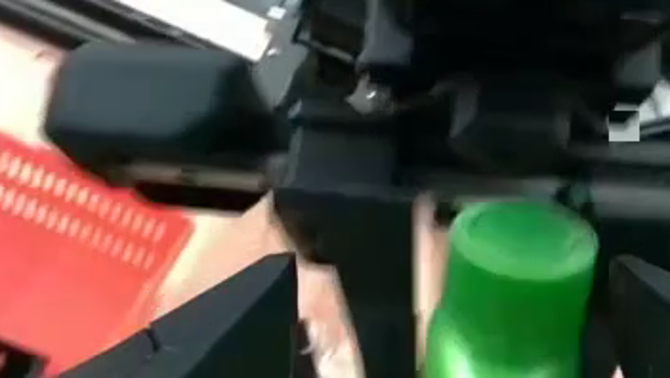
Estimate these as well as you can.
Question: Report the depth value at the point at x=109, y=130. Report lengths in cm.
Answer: Somewhere near 12.7 cm.

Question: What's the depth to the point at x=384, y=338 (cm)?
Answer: It's 12.5 cm away.

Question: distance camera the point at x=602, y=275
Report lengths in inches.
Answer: I'd estimate 4.7 in.

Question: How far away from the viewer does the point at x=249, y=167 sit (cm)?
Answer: Maybe 14.6 cm.

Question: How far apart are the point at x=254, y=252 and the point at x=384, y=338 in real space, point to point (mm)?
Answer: ~349 mm

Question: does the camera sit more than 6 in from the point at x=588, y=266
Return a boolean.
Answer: False

